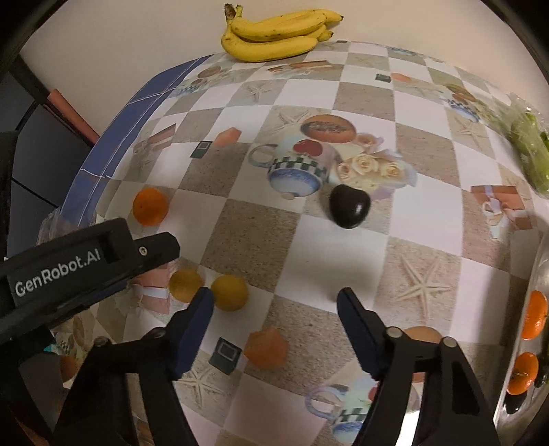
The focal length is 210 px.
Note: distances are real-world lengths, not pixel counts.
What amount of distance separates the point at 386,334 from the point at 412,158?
0.151 metres

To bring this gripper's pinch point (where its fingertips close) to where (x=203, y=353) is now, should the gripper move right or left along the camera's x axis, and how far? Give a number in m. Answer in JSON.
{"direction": "left", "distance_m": 0.054}

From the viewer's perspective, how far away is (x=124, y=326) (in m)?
0.162

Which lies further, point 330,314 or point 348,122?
point 348,122

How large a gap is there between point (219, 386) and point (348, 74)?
355 mm

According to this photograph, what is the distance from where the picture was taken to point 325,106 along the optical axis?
18.6 centimetres

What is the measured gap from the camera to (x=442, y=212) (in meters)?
0.124

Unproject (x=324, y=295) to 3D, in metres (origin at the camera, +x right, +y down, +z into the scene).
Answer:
(0.033, 0.039, 0.131)

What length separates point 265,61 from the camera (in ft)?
0.856

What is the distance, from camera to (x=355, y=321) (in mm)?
85

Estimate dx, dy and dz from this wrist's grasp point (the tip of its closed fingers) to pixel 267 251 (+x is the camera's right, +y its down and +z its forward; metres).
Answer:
(-0.006, -0.025, 0.023)

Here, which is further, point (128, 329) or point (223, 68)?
point (223, 68)

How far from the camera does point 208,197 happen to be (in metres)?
0.183

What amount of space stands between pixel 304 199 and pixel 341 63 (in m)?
0.236

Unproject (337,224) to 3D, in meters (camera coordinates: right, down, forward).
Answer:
(0.042, -0.008, 0.135)

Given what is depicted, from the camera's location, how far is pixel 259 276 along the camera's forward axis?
0.147m

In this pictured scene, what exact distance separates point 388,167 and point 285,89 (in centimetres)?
15.9

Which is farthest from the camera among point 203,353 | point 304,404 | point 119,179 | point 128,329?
point 119,179

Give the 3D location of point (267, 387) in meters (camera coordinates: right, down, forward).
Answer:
(-0.004, 0.103, 0.116)

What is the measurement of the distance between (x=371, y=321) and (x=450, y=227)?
111 millimetres

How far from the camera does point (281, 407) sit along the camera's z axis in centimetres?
10.9

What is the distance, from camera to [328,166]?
16.1 cm

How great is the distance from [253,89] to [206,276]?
0.778 feet

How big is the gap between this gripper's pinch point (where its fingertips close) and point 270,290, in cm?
1.3

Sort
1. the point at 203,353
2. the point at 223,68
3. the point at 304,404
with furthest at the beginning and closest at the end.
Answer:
the point at 223,68
the point at 203,353
the point at 304,404

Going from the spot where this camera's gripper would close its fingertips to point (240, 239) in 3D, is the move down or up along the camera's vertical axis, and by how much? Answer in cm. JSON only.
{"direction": "up", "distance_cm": 3.4}

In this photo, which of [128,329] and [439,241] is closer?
[439,241]
